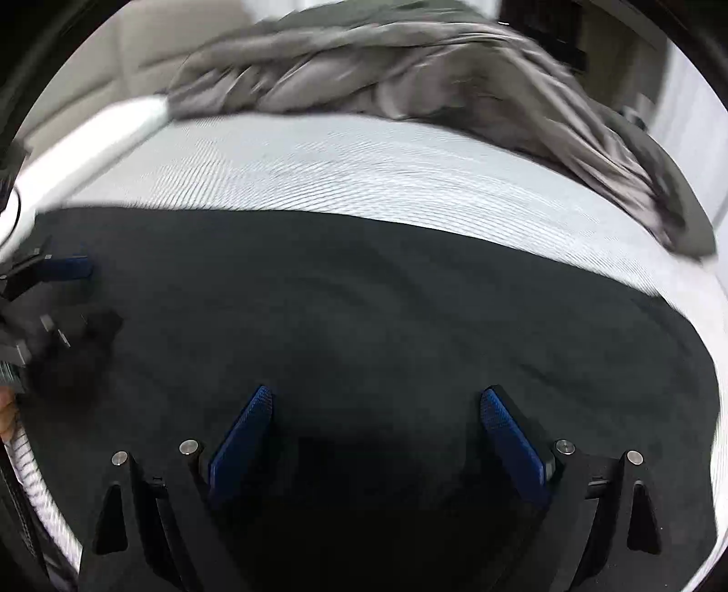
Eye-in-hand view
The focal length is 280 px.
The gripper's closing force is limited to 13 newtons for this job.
Prompt: between the spot at (x=258, y=432) and the bed @ (x=364, y=169) which is further from camera
Response: The bed @ (x=364, y=169)

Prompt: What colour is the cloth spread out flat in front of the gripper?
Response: Black

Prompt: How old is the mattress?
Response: The photo can't show how old the mattress is.

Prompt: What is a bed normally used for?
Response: Sleeping or resting

Prompt: What's the depth of the spot at (x=285, y=86) in this frame? No need to be exact.
Response: About 432 millimeters

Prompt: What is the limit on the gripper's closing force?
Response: 13 newtons

Prompt: what is distance of the spot at (x=530, y=367) to the camera
No need to be exact.
Response: About 128 millimeters

